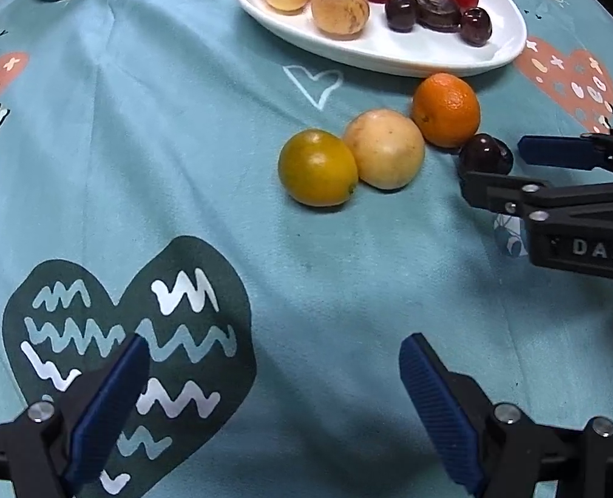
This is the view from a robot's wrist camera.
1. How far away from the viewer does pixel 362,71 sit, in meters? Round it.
Somewhere near 0.24 m.
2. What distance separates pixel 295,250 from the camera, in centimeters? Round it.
19 cm or so.
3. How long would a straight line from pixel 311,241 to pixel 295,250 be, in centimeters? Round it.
Approximately 1 cm.
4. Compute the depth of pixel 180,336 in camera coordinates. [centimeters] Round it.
That's 17 cm.
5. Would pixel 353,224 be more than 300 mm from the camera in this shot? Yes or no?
No.
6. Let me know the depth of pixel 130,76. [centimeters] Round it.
It's about 23 cm away.
